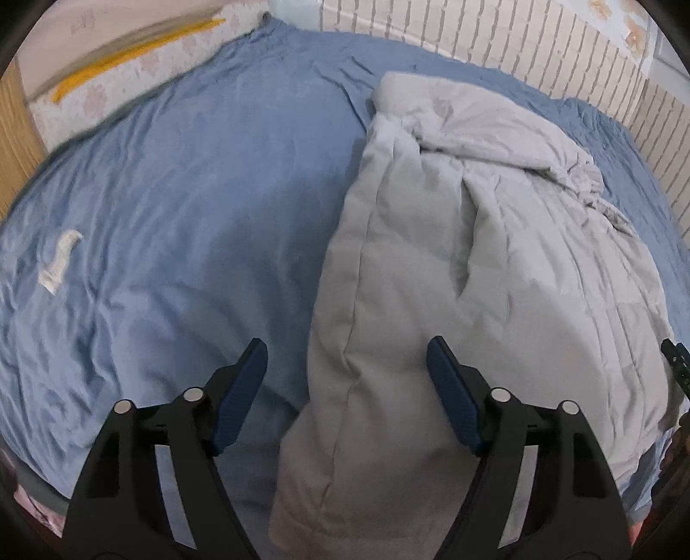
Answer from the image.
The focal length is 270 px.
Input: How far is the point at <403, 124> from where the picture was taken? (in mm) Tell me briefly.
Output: 273 millimetres, roughly.
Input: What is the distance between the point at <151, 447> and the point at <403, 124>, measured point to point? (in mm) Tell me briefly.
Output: Around 344 millimetres, point to point.
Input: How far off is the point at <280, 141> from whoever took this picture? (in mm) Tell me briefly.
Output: Somewhere near 309 millimetres.
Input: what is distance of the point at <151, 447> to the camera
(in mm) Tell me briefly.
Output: Its depth is about 53 millimetres.
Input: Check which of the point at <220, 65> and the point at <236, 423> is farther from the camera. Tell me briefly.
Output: It would be the point at <220, 65>.
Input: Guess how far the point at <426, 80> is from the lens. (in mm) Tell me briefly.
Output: About 311 millimetres.
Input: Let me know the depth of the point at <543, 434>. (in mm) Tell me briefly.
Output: I'd estimate 52 millimetres.
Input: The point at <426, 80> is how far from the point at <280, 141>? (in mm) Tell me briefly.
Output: Just about 240 millimetres.
